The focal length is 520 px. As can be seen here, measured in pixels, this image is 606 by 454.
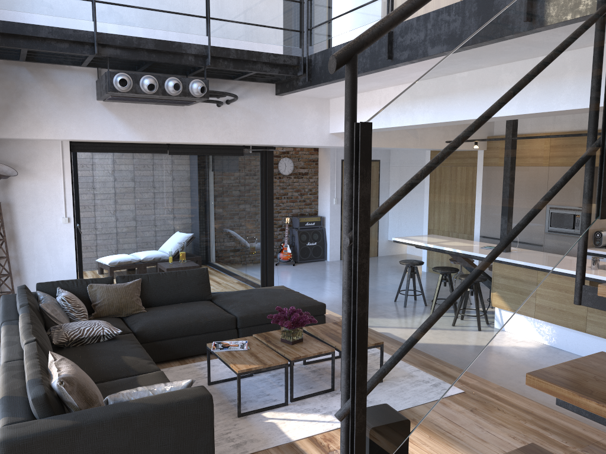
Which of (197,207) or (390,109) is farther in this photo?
(197,207)

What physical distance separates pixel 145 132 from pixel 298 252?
5.37 metres

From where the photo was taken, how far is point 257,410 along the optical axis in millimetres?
3792

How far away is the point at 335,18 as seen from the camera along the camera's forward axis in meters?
5.27

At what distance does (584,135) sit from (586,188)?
0.45 feet

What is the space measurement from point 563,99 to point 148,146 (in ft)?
18.6

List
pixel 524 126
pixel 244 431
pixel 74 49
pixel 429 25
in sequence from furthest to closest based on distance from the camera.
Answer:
1. pixel 74 49
2. pixel 429 25
3. pixel 244 431
4. pixel 524 126

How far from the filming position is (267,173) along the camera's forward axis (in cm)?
720

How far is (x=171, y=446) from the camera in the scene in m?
2.69

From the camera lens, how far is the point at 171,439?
2686 millimetres

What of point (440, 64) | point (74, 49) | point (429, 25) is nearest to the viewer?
point (440, 64)

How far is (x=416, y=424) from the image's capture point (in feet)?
3.81

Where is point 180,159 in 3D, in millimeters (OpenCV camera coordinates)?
(-1623, -1007, 6970)

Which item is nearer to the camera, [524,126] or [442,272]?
[442,272]

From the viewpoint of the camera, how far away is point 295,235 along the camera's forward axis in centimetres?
1076

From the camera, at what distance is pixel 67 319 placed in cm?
446

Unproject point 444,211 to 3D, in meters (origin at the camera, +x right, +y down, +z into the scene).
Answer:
(0.31, -0.05, 1.13)

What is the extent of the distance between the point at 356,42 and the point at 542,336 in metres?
5.77

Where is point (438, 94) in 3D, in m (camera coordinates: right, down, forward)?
(0.28, -0.29, 1.08)

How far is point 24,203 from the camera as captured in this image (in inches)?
224

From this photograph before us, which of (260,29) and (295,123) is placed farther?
(295,123)

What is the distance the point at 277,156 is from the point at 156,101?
5.17 m

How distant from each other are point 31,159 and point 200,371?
3.07m
